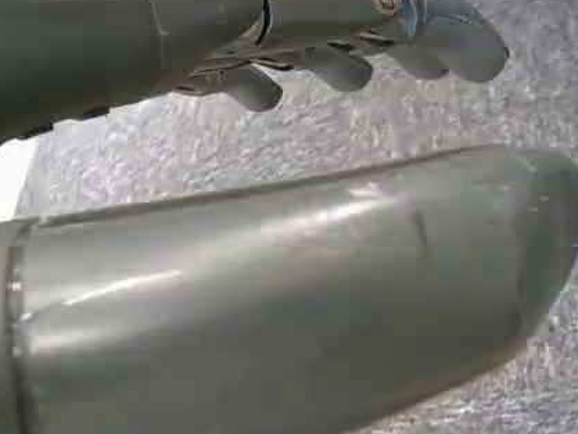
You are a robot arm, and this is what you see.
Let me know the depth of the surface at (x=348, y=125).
1044 mm
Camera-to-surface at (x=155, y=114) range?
1414 mm
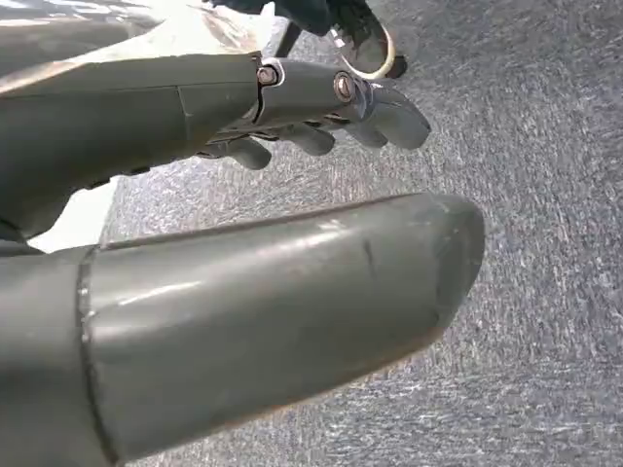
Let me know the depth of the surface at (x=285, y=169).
1160 mm
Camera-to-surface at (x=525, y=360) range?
650 mm
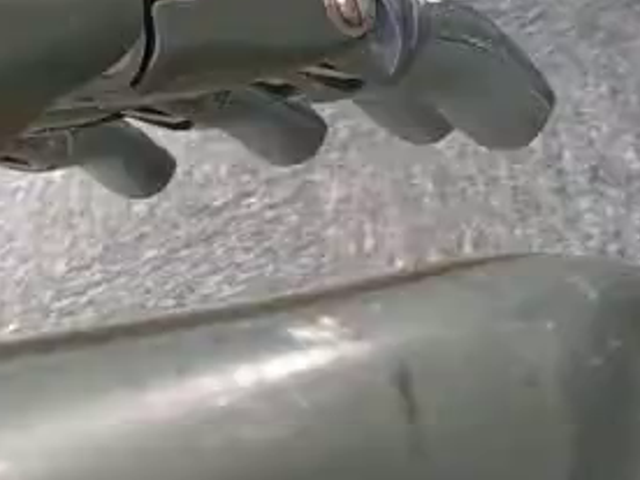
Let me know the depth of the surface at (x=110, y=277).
1174 mm
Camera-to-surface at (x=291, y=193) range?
1088 mm
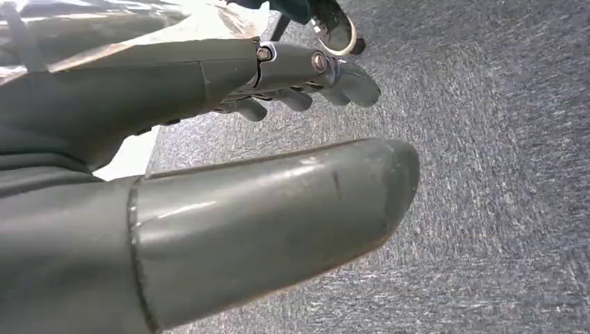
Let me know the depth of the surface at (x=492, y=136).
710 mm
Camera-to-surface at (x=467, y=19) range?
882 mm
